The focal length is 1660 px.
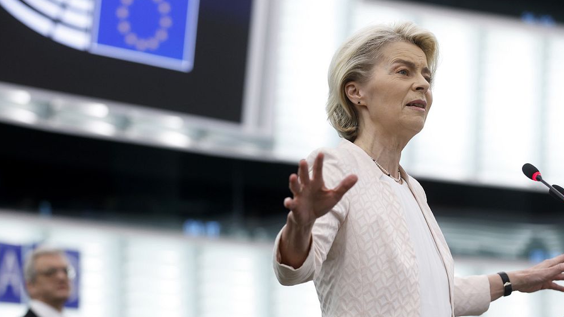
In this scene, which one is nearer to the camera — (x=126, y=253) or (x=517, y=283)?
(x=517, y=283)

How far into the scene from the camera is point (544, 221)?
13299mm

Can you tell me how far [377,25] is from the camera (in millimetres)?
3616

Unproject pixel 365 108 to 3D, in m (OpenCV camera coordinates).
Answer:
(0.18, -0.11, 3.51)

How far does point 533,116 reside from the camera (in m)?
13.7

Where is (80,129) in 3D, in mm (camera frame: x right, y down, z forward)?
(-1304, -191, 10783)

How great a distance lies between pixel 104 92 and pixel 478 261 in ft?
11.2

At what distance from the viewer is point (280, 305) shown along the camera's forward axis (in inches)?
456

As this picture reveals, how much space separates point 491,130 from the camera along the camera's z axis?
45.0ft

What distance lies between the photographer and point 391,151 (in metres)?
3.50

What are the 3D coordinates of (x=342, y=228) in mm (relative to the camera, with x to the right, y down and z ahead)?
(114, 132, 3142)

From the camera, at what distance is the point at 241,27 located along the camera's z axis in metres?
11.1

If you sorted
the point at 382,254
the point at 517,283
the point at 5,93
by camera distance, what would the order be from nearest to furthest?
the point at 382,254
the point at 517,283
the point at 5,93

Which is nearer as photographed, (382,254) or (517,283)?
(382,254)

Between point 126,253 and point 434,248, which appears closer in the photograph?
point 434,248

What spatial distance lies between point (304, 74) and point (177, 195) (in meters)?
1.64

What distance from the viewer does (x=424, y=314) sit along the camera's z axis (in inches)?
123

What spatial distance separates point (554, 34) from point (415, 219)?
10.7m

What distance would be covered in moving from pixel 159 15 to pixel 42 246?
316cm

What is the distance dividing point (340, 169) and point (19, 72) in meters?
6.69

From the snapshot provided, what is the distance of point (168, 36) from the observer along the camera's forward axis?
419 inches

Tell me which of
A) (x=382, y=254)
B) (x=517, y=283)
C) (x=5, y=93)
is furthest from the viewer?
(x=5, y=93)

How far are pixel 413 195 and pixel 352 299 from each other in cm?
59
